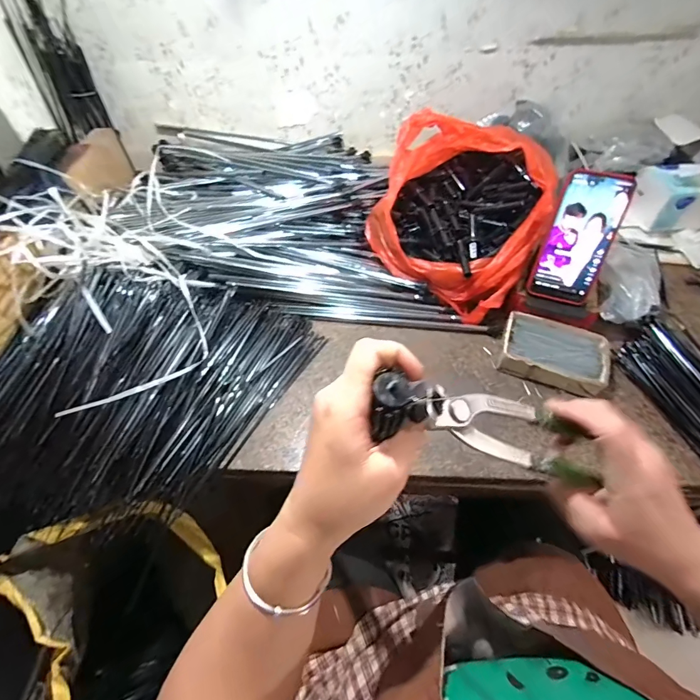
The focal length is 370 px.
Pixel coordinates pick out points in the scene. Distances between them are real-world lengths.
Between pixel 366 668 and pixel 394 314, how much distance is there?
0.427 metres

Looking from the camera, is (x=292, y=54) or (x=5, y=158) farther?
(x=292, y=54)

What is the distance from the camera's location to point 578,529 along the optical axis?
25.3 centimetres

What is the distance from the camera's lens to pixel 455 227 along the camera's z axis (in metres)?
0.561

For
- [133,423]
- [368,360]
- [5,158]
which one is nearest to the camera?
[368,360]

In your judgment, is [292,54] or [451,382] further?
[292,54]

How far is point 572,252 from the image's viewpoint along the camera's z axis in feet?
1.610

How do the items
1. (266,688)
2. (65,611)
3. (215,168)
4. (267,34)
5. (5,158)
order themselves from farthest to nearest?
(215,168)
(267,34)
(5,158)
(65,611)
(266,688)

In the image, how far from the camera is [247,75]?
26.57 inches

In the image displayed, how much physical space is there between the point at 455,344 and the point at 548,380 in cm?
12.9

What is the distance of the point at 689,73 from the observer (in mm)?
623

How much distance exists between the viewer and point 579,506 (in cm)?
25.5

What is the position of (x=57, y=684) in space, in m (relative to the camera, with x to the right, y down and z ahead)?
(-0.319, 0.362, 0.422)

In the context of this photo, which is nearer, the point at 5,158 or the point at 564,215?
the point at 564,215

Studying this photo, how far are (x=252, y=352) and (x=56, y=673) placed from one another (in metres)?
0.411

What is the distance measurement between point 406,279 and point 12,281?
0.551 metres

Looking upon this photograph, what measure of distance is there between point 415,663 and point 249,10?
2.842 ft

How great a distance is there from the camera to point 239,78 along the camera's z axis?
678mm

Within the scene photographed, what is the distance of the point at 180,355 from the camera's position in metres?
0.501

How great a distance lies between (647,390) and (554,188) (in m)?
0.309

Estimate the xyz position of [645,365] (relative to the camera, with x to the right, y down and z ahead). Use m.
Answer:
(0.405, 0.019, 0.512)

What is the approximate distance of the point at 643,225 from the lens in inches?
26.64

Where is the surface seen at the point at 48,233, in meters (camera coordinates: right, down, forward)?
(-0.396, -0.155, 0.481)
